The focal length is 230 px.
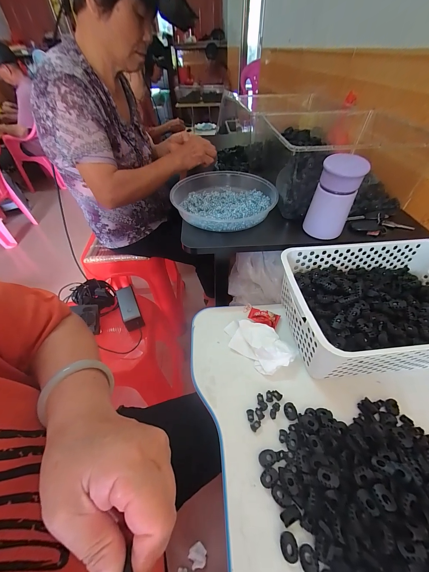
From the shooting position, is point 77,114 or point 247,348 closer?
point 247,348

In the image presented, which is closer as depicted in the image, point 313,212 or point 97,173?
point 313,212

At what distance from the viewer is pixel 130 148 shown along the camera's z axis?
69.7 cm

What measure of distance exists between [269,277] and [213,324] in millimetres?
154

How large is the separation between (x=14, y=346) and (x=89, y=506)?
178 millimetres

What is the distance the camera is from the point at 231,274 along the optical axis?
1.776ft

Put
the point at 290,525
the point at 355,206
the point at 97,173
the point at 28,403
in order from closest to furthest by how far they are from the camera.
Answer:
the point at 28,403 → the point at 290,525 → the point at 355,206 → the point at 97,173

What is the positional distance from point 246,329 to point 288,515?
23.5cm

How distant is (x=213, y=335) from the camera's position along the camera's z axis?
1.368 ft

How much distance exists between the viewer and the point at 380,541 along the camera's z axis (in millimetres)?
212

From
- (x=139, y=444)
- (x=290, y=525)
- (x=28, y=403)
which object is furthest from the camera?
(x=290, y=525)

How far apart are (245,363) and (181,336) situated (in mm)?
776

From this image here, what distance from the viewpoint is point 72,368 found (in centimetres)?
23.1

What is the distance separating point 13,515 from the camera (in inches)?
6.67

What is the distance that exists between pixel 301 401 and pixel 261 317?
0.485 feet

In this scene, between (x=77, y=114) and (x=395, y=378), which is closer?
(x=395, y=378)

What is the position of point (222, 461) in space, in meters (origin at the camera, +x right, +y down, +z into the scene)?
(0.010, 0.225, 0.294)

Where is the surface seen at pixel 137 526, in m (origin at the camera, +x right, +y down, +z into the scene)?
(-0.042, 0.133, 0.126)

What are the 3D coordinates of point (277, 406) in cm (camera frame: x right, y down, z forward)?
(8.9, 16.9, 32.3)

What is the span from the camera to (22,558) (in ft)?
0.541

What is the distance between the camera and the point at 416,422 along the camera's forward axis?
0.316 metres

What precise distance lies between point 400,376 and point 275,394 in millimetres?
202

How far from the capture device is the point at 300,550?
23.4cm
